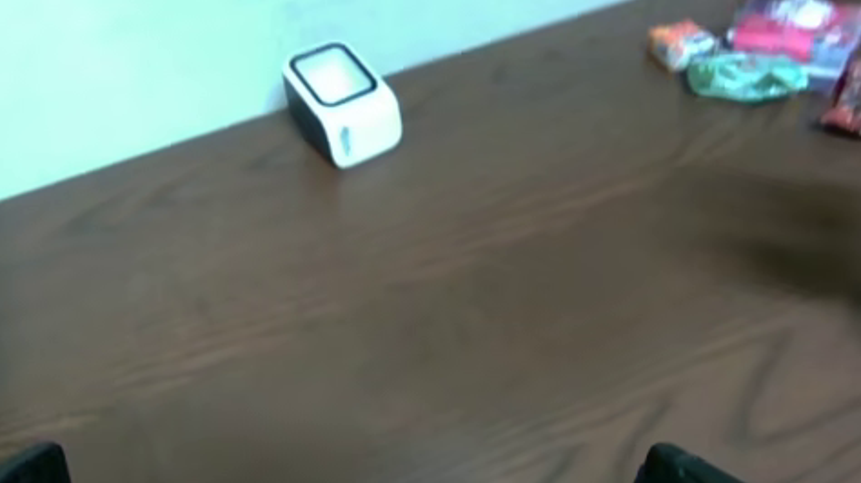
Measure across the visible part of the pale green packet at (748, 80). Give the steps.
Real size: about 5.1 cm
Endpoints: (748, 55), (748, 102)
Apparent size = 102 - 55 = 47 px
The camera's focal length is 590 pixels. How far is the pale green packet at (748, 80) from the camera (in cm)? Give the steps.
Distance = focal length * real size / apparent size = 590 * 5.1 / 47 = 64.0 cm
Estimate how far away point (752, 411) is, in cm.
39.1
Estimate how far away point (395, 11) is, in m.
0.731
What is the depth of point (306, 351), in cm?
46.4
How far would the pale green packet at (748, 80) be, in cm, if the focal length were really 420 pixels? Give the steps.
Distance = focal length * real size / apparent size = 420 * 5.1 / 47 = 45.6 cm
